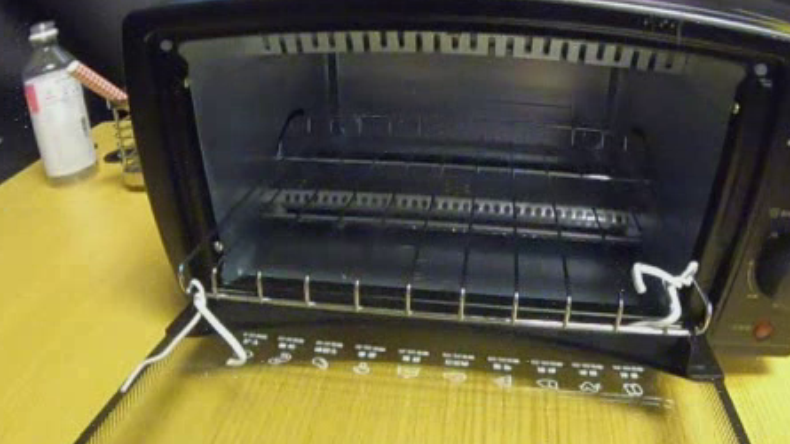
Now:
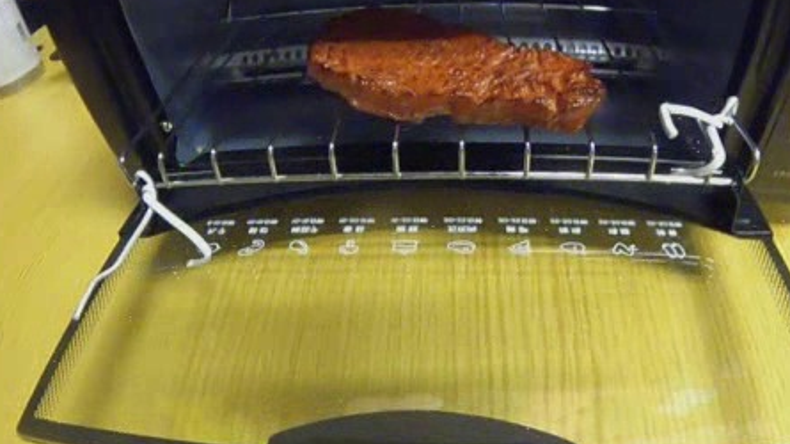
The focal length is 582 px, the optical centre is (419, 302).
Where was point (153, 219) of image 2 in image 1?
[200, 321]
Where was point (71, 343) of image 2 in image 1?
[114, 410]
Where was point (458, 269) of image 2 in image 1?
[450, 397]
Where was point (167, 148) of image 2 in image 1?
[218, 265]
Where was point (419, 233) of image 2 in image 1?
[421, 364]
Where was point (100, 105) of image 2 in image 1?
[166, 217]
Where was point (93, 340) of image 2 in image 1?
[132, 412]
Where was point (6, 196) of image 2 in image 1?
[53, 278]
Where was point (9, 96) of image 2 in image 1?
[64, 187]
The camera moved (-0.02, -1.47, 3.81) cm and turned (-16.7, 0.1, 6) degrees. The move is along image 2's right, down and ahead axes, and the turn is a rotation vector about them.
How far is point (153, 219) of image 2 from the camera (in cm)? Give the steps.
In image 1: (200, 321)
Lens distortion: too large to triangulate
Estimated depth ~ 22.7 cm
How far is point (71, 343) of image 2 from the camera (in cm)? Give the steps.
In image 1: (114, 410)
Lens distortion: too large to triangulate
Estimated depth ~ 21.2 cm
